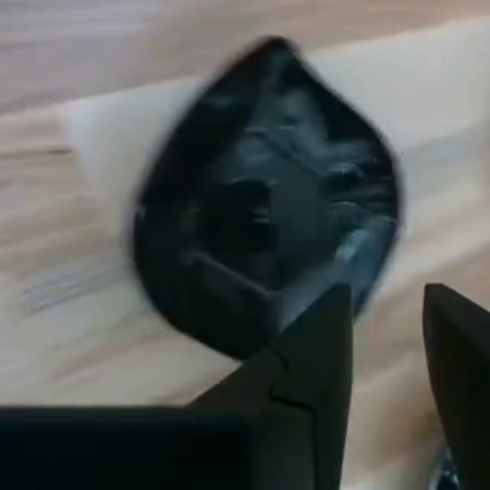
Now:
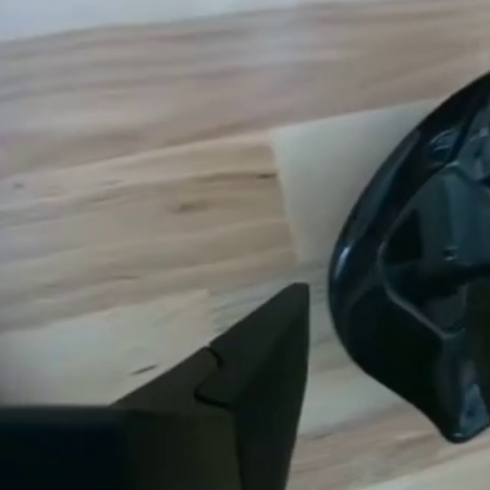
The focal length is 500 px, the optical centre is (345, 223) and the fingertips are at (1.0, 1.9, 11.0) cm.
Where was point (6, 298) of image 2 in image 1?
out of view
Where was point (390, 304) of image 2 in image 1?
[210, 268]
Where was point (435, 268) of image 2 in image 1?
[247, 229]
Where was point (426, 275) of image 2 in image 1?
[240, 237]
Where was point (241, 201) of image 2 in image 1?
[37, 179]
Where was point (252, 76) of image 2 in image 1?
[35, 50]
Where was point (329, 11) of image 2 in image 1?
out of view
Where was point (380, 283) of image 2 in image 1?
[195, 249]
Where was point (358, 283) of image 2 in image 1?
[172, 250]
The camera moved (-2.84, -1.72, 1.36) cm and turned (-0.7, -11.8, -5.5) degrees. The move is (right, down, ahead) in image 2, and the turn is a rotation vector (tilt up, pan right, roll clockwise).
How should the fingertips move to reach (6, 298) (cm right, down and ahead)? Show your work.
In image 1: out of view, so can't triangulate
Estimated depth ≈ 15.2 cm
Right of the camera = (x − centre x) × depth ÷ focal length = (6 − 345) × 15.2 ÷ 500 = -10.3 cm
Down from the camera = (y − centre y) × depth ÷ focal length = (298 − 223) × 15.2 ÷ 500 = 2.3 cm
Offset = (right, down, depth) − fingertips = (-10.3, 2.3, 15.2) − (1.0, 1.9, 11.0) = (-11.3, 0.4, 4.2) cm
Between the fingers? no
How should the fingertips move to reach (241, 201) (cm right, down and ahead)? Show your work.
In image 1: (37, 179)
Lens distortion: small
Corrected for the turn = (37, 179) rotated by (0.7, 11.8, 5.5) degrees = (169, 155)
Shift in x = 169 − 241 = -72 px
Pixels from centre = 169 − 345 = -176 px
Depth = (focal length × move right − pixels from centre × move ahead) ÷ shift = (500 × (-2.84) − (-176) × 1.36) ÷ (-72) = (-1420 − (-239.36)) ÷ (-72) = -1180.64 ÷ (-72) = 16.4 cm
Right of the camera = (x − centre x) × depth ÷ focal length = (241 − 345) × 16.4 ÷ 500 = -3.4 cm
Down from the camera = (y − centre y) × depth ÷ focal length = (201 − 223) × 16.4 ÷ 500 = -0.7 cm
Offset = (right, down, depth) − fingertips = (-3.4, -0.7, 16.4) − (1.0, 1.9, 11.0) = (-4.4, -2.6, 5.4) cm
Between the fingers? no
